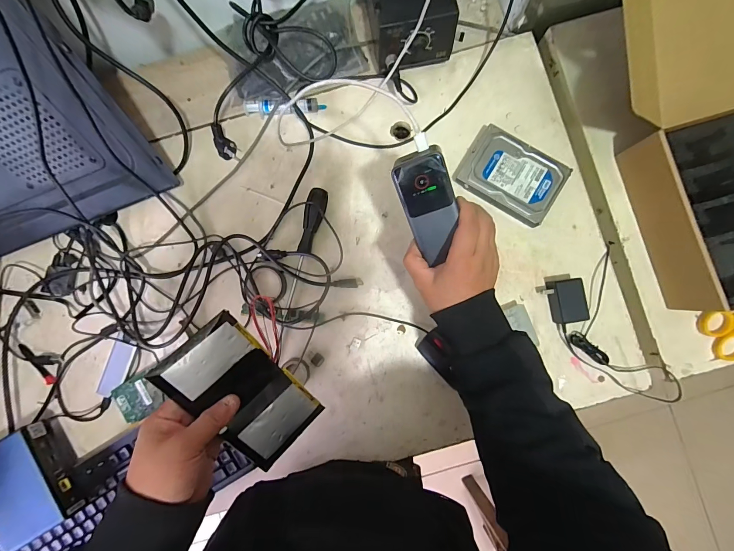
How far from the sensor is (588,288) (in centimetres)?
50.8

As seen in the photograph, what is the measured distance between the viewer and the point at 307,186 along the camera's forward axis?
0.526 metres

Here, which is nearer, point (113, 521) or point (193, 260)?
point (113, 521)

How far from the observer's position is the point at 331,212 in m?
0.524

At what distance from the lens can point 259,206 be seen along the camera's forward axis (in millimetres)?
530

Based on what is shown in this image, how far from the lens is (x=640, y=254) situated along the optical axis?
513mm

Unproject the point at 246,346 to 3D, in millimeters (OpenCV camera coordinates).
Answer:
(-115, 68, 314)

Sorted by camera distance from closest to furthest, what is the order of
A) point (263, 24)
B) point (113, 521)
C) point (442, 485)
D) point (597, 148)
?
point (113, 521) < point (263, 24) < point (597, 148) < point (442, 485)

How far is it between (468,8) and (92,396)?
852 millimetres

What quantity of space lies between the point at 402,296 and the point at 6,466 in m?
0.587

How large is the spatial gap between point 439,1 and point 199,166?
42.5 cm

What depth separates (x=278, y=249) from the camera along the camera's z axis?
0.517 meters

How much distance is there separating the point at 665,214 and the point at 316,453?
0.612m

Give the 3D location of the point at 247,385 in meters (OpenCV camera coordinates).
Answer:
(-0.117, 0.107, 0.322)

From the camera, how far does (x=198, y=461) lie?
0.888 ft

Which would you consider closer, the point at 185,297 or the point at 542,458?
the point at 542,458

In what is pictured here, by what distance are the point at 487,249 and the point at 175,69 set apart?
0.570 m

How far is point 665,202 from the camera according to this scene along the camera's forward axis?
455 mm

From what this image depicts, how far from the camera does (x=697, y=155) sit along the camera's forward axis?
0.484 meters

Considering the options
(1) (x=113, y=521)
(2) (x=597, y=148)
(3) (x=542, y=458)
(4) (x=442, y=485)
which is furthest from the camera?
(4) (x=442, y=485)

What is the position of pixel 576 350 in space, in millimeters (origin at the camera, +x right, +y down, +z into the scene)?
(321, 114, 505)

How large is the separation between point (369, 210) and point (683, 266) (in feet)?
1.485
